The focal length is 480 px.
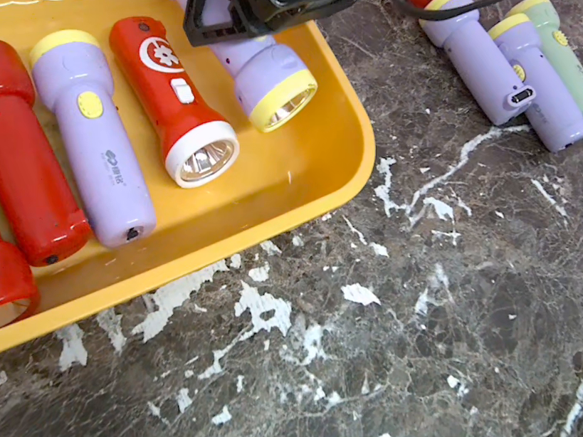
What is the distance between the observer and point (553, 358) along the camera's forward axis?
14.25 inches

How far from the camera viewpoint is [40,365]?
0.241 metres

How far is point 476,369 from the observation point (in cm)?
33.5

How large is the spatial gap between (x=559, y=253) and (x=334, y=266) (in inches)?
7.96

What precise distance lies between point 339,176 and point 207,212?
0.088m

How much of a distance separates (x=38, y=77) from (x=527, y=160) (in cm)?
39.7

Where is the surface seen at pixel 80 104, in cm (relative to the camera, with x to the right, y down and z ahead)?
(-12.0, -6.1, 25.9)

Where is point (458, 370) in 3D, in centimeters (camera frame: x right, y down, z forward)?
(10.8, 9.3, 33.0)

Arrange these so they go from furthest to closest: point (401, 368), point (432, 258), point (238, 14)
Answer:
point (432, 258) → point (401, 368) → point (238, 14)

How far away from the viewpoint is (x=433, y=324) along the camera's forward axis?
0.338 m

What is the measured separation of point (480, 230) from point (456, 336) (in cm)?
8.9

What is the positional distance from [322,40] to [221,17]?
0.078m

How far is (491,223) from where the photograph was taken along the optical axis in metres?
0.395

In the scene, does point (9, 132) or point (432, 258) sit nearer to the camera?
point (9, 132)

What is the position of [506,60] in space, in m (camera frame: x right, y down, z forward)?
(0.186, -0.131, 0.434)

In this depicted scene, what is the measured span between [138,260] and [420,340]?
0.620 ft

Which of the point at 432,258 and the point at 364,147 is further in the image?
the point at 432,258

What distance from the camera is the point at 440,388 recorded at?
0.319 meters

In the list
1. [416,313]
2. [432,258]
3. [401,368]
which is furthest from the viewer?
[432,258]

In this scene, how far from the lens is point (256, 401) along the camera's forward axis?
0.275 metres

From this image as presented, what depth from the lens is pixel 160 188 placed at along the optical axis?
0.302 meters

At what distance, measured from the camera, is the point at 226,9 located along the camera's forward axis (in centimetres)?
25.3

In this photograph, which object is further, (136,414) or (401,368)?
(401,368)
